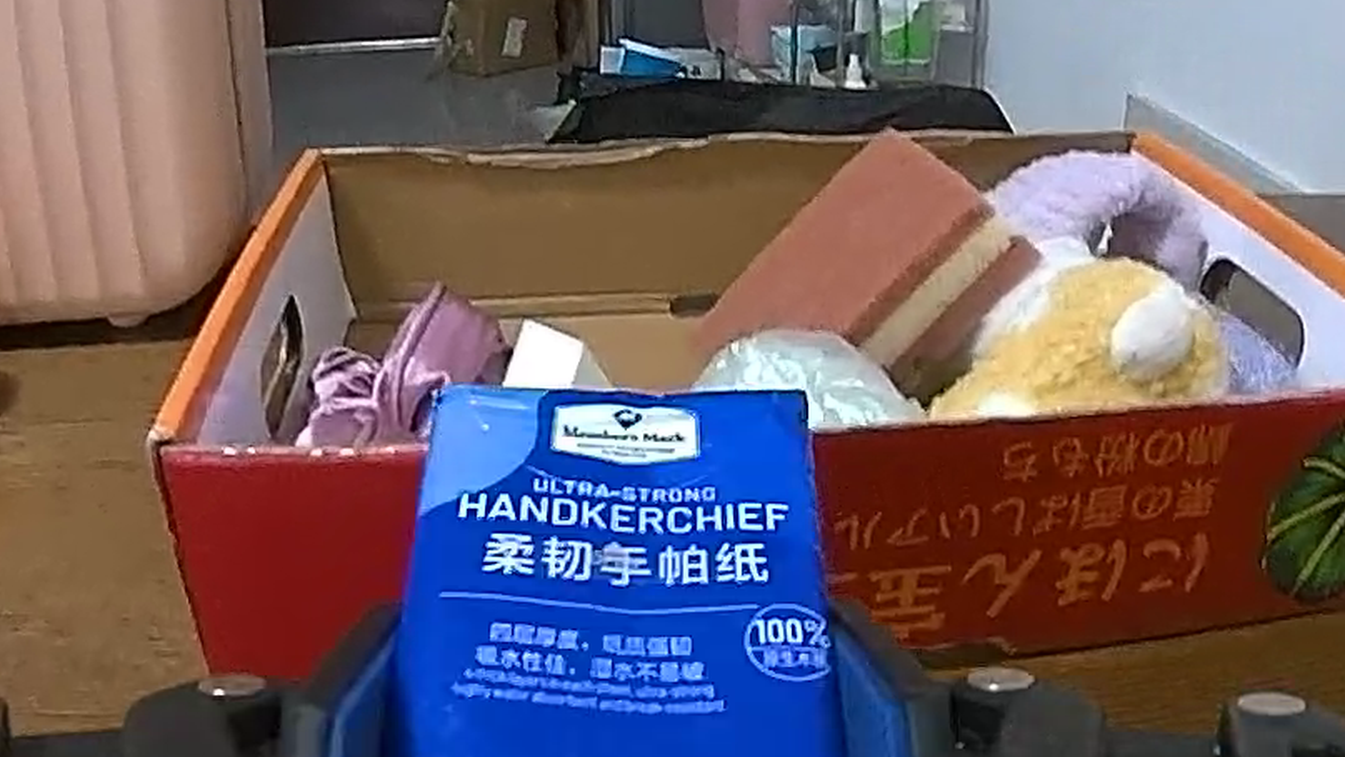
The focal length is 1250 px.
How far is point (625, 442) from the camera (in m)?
0.16
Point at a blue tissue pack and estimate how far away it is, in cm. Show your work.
Location: (622, 627)
Endpoints: (400, 620), (828, 630)
Size in pixels = √((828 − 400)² + (630 − 620)²) = 428 px
Real size ≈ 4.9 cm
Depth = focal length × real size ÷ size in pixels = 1250 × 4.9 ÷ 428 = 14.3 cm
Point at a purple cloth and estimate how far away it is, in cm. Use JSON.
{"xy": [397, 360], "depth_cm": 32.3}
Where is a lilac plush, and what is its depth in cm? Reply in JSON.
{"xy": [1105, 194], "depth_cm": 39.6}
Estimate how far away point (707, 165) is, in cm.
46.1
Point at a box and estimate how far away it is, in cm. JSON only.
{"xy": [1047, 527], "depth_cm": 26.7}
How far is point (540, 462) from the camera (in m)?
0.16
